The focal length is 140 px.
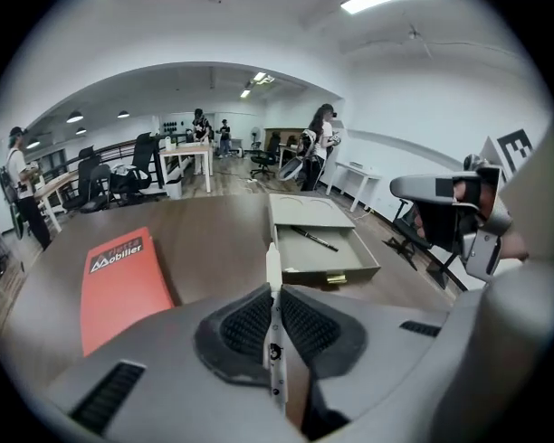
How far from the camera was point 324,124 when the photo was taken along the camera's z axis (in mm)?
1576

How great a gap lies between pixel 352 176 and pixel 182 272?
10.721ft

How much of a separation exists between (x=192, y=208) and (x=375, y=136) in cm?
308.1

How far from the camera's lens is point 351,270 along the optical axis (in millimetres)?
245

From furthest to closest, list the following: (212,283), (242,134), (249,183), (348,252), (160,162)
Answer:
(242,134)
(249,183)
(160,162)
(348,252)
(212,283)

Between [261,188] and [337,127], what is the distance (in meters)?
2.272

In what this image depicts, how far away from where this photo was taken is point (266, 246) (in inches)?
12.68

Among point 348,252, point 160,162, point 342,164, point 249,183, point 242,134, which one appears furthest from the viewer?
point 242,134

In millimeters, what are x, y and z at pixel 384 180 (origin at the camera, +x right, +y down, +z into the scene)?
(1969, -746, 2092)

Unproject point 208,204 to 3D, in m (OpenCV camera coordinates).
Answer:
(-0.239, -0.059, 0.445)

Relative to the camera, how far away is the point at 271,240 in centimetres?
34.2

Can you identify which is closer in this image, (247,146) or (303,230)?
(303,230)

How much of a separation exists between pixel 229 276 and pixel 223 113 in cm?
661.5

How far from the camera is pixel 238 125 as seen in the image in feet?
16.336

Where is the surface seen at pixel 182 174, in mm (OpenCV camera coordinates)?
(-2197, -1109, 2691)

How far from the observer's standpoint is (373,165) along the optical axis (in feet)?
7.268

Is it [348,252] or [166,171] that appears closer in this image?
[348,252]

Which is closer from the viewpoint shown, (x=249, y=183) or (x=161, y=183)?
(x=161, y=183)

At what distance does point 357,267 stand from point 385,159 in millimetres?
2720

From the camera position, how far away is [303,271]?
0.226 metres

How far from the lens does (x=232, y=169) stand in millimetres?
3573

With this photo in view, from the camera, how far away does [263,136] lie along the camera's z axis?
17.934 feet

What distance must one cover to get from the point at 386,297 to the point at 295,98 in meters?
5.411
